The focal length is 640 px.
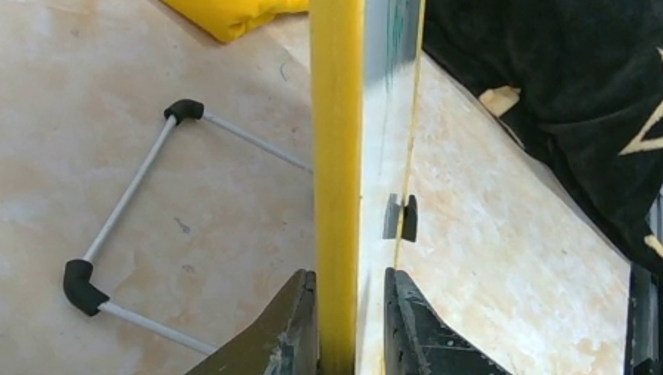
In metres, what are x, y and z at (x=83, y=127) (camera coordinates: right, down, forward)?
(-0.127, -0.030, 0.331)

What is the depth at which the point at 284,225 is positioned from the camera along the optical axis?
0.378 m

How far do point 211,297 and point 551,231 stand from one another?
38.2cm

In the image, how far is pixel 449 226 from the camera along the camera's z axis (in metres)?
0.485

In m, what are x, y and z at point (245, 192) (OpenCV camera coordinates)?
(-0.050, 0.003, 0.376)

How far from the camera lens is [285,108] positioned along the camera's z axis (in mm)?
453

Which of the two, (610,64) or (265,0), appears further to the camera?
(610,64)

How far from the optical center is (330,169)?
9.7 centimetres

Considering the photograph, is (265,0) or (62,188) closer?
(62,188)

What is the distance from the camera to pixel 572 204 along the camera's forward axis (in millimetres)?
662

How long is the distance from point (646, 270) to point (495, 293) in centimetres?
28.5

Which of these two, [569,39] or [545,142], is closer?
[569,39]

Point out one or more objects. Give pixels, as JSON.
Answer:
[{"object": "wire stand", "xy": [185, 112]}]

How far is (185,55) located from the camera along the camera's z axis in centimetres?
42.1

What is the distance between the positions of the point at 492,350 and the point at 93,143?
279mm

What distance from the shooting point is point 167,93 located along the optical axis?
0.387 m

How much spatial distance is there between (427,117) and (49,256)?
0.382 metres

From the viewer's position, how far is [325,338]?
0.380 feet
